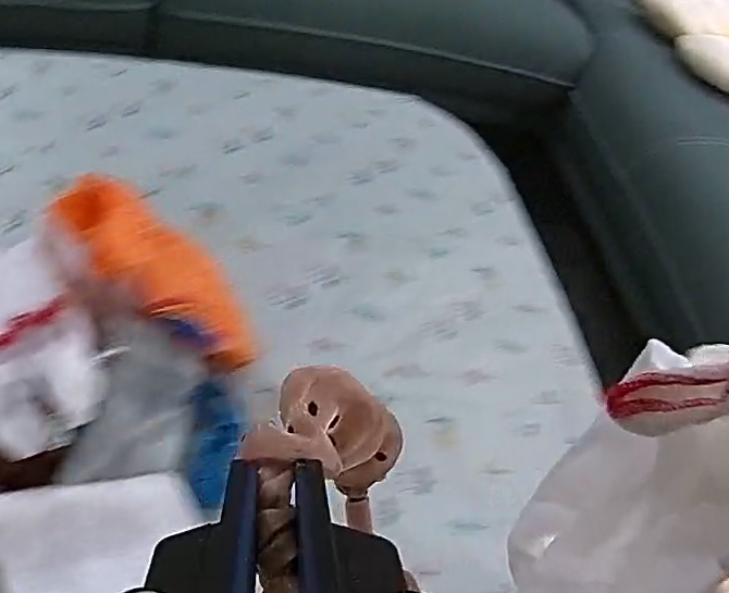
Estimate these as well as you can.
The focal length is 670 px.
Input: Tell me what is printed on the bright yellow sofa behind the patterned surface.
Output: The sofa is dark green, not yellow, and looks plain.
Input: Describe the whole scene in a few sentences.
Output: A black gripper holds a brownish item with dark spots above a pale surface with a small scattered pattern. A blurry pile of orange, white, grey and blue items lies on the left, and a white bag-like item with red markings is on the right. Dark green, padded seating runs along the back and right side.
Input: Figure out whether the point at (78, 544) or the point at (334, 423) is nearer the camera.
Output: The point at (334, 423)
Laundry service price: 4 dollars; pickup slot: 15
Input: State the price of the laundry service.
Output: The laundry service costs 4 dollars.
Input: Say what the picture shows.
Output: A gripper holds a brown, dark-spotted item over a pale patterned surface, with colourful items around it and a dark green sofa behind.
